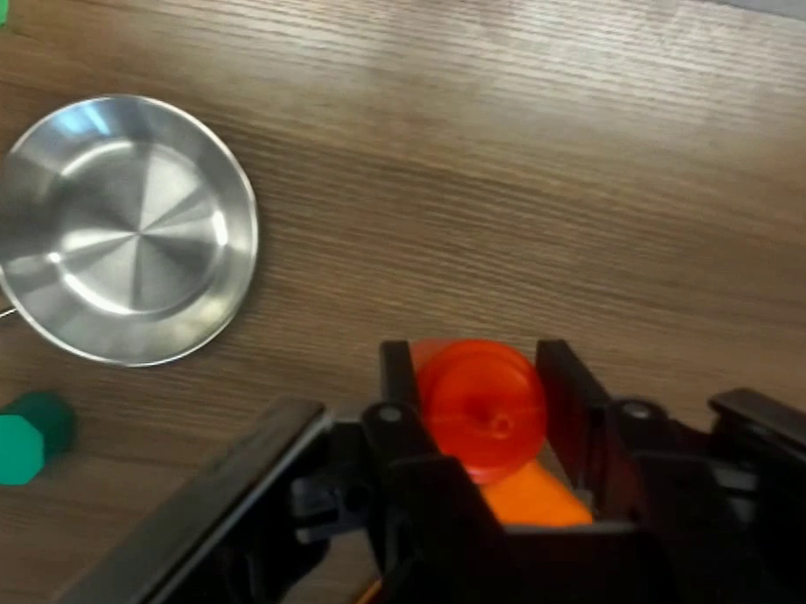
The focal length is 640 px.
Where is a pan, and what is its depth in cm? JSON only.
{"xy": [124, 211], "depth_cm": 34.9}
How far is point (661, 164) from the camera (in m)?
0.35
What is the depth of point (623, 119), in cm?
34.6
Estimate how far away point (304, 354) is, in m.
0.37
